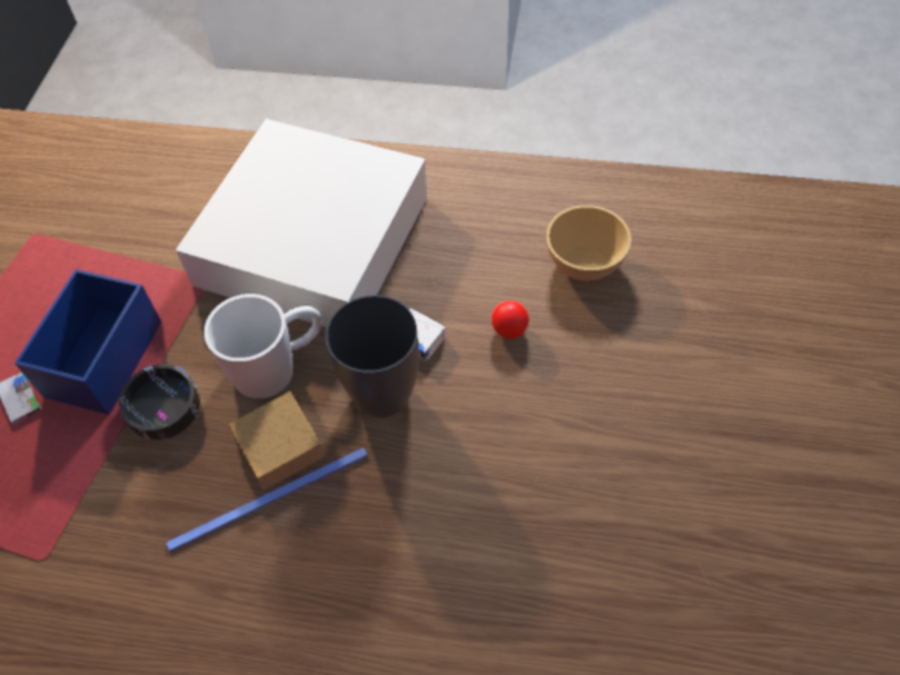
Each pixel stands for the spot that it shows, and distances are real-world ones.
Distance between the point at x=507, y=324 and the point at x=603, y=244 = 7 in
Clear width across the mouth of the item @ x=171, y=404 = 3 in
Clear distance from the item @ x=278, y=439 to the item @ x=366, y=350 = 2 in
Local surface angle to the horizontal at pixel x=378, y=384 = 88°
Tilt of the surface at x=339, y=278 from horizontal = 0°
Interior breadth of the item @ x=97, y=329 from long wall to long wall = 3 in
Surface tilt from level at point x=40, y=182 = 0°
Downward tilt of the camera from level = 57°
